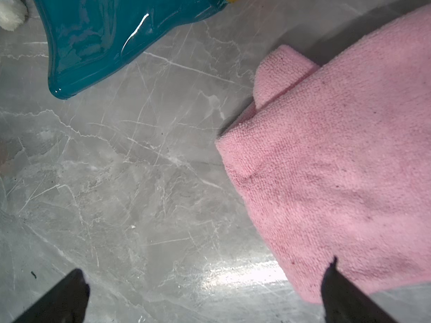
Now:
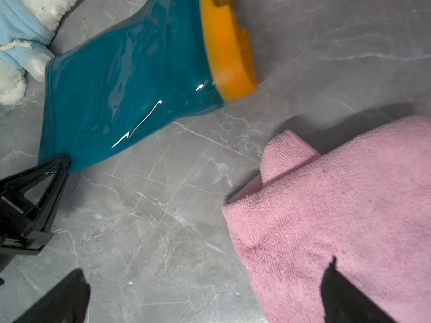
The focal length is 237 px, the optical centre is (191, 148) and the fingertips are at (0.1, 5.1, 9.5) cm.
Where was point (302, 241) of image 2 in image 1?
[300, 164]
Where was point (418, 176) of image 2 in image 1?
out of view
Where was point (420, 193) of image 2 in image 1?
out of view
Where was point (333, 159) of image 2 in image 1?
[334, 67]
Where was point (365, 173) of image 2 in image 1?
[371, 80]
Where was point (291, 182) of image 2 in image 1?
[287, 101]
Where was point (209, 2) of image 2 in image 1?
out of view
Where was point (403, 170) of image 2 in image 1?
[414, 73]
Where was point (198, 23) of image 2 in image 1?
out of view
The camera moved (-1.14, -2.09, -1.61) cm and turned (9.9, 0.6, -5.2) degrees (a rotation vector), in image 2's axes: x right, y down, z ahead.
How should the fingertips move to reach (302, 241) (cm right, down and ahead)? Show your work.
Same point in image 1: (300, 164)
Lens distortion: small, but non-square pixels can throw off triangulation
Depth by eye ≈ 19.1 cm
Right of the camera ≈ 8.9 cm
Down from the camera ≈ 7.0 cm
From the fingertips = (right, down, depth) - fingertips = (8.9, 7.0, 19.1) - (0.1, 5.1, 9.5) = (8.8, 1.9, 9.6) cm
Is that point where the fingertips would close? no
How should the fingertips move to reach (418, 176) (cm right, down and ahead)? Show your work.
Same point in image 1: out of view, so can't triangulate
Depth by eye ≈ 17.2 cm
Right of the camera ≈ 16.4 cm
Down from the camera ≈ 1.9 cm
From the fingertips = (right, down, depth) - fingertips = (16.4, 1.9, 17.2) - (0.1, 5.1, 9.5) = (16.3, -3.2, 7.7) cm
Is that point where the fingertips would close? no
